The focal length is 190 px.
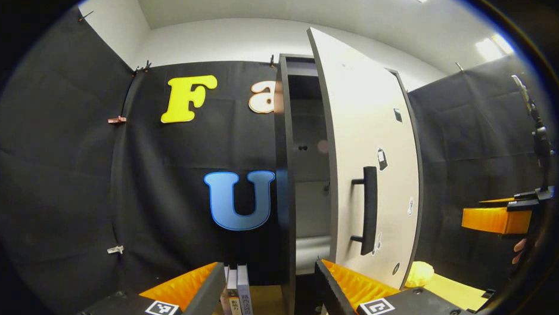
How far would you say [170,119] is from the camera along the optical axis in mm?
843

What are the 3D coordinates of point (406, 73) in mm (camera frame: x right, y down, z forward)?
(1175, -912, 1313)

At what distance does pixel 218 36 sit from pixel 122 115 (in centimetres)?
85.7

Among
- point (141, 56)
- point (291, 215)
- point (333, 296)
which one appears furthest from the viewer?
point (141, 56)

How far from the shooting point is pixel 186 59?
36.99 inches

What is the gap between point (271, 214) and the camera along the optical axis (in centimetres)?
85.4

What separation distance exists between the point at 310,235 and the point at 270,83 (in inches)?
35.78

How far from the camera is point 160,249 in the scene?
70.5cm

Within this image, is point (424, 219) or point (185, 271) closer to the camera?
point (185, 271)

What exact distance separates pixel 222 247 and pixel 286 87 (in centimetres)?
80.2

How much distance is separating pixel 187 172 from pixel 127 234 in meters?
0.499

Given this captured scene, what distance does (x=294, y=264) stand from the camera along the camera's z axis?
15.02 inches

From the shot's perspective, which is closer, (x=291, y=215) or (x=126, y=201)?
(x=291, y=215)

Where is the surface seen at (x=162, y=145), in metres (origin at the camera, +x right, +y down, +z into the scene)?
(-0.565, -0.076, 0.806)

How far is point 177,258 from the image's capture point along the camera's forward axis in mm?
720

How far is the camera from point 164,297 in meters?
0.067

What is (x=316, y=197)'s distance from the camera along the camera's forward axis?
70.7 centimetres

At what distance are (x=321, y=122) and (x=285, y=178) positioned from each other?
42.5 cm

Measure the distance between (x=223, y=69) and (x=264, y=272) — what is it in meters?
1.276

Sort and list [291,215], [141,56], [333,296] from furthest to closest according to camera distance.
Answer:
[141,56]
[291,215]
[333,296]

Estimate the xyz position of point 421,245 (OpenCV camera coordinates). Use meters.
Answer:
(1.025, 0.662, 0.927)

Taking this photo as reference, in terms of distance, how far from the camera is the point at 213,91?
3.059 ft

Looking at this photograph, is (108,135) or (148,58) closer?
(108,135)
